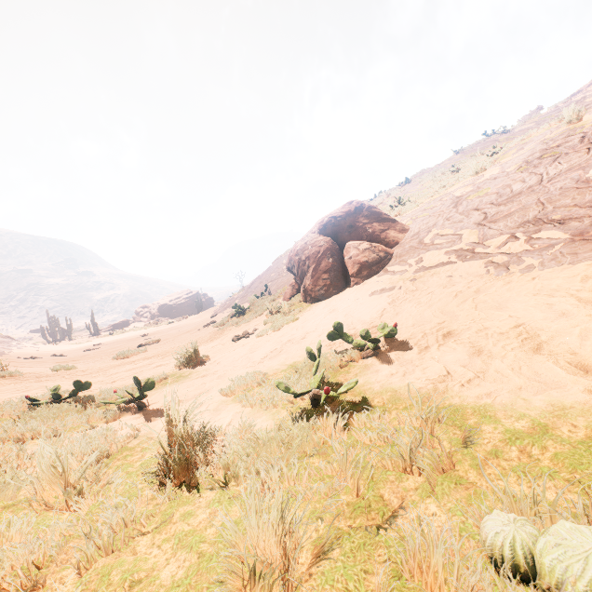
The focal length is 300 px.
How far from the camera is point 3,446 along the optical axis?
264 cm

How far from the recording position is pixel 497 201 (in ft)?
22.0

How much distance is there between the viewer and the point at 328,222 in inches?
353

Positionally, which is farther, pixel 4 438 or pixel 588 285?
pixel 588 285

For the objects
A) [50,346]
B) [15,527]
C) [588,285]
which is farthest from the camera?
[50,346]

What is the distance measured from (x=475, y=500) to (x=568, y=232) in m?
5.14

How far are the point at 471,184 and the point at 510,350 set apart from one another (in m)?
7.56

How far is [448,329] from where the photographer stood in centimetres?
347

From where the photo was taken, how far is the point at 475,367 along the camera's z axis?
8.46 ft

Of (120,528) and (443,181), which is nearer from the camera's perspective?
(120,528)

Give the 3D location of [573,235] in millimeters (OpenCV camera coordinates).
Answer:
(4142, -908, 4422)

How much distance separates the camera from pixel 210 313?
82.8ft

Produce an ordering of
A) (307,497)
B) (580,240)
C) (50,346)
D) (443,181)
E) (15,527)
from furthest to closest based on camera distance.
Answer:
(50,346) > (443,181) > (580,240) > (15,527) > (307,497)

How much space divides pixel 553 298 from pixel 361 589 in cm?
370

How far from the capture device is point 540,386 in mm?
2060

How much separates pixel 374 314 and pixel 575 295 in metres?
2.59

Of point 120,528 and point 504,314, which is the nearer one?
point 120,528

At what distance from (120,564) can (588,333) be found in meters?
3.62

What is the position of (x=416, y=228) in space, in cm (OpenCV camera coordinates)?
(346, -193, 852)

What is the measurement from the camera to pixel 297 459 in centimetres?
171

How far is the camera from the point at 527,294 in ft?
12.1

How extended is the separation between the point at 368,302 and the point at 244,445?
4.32 metres

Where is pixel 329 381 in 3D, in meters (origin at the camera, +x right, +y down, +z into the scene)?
(0.35, 0.88, 3.07)
